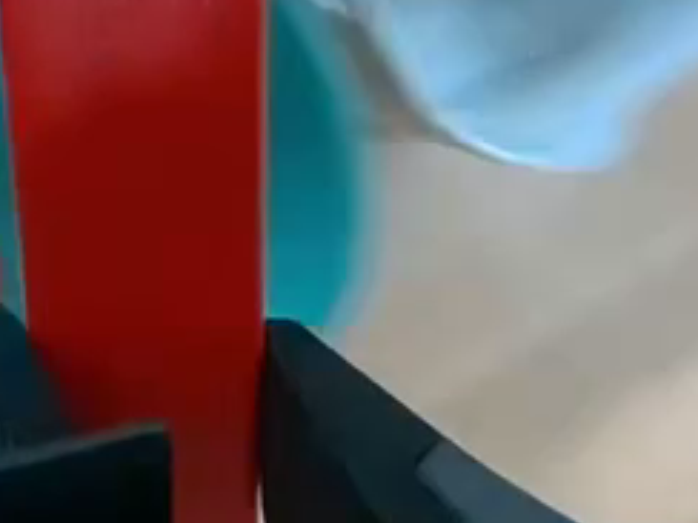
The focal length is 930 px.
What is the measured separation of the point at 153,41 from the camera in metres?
0.08

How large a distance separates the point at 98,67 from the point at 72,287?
0.02 m

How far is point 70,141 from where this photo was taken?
8.3 cm

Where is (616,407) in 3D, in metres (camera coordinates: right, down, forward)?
(0.062, 0.035, 0.241)

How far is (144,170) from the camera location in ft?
0.28

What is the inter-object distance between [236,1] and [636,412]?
0.623ft

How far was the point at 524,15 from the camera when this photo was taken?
0.23 m

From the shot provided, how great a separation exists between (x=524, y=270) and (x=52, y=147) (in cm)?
16.5

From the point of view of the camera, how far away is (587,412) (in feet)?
0.79

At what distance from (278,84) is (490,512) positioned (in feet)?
0.32

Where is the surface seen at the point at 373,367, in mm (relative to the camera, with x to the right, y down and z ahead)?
(4, 25, 225)

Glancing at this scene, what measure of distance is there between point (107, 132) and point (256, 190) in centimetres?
1.5

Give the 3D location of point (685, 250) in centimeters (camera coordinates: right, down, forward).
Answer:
(7.9, -0.3, 24.3)

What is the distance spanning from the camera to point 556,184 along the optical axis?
0.23 meters

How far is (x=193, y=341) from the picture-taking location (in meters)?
0.09

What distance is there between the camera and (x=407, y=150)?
0.22m

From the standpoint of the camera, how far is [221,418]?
9.8cm

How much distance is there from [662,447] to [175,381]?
0.18 metres
